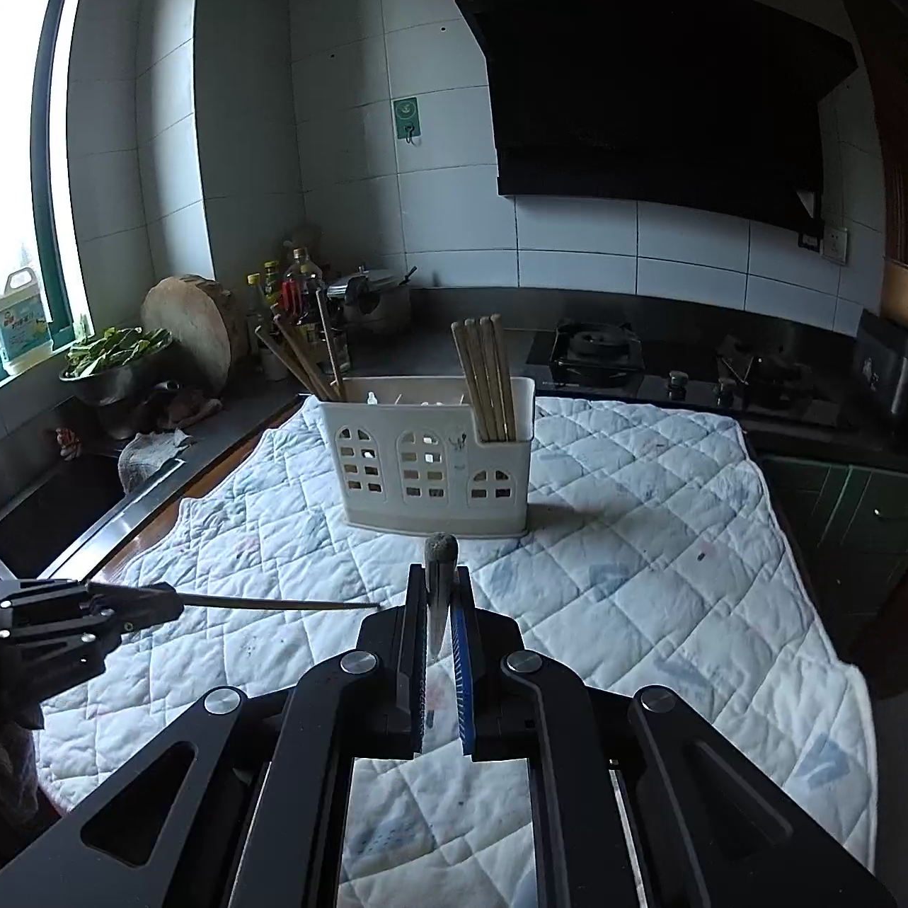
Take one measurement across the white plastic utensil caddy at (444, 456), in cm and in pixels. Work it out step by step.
True span ≈ 18.4 cm
Endpoints: (333, 456), (529, 457)
Span in the image = sqrt((529 - 333)^2 + (457 - 456)^2) = 196 px
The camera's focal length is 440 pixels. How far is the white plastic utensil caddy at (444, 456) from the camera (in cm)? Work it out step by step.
Distance = focal length * true span / span in the image = 440 * 18.4 / 196 = 41.3 cm
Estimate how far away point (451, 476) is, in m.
0.39
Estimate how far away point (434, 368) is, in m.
0.93
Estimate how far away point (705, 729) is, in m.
0.05
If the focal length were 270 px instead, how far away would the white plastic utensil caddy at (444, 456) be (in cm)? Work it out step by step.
Distance = focal length * true span / span in the image = 270 * 18.4 / 196 = 25.3 cm
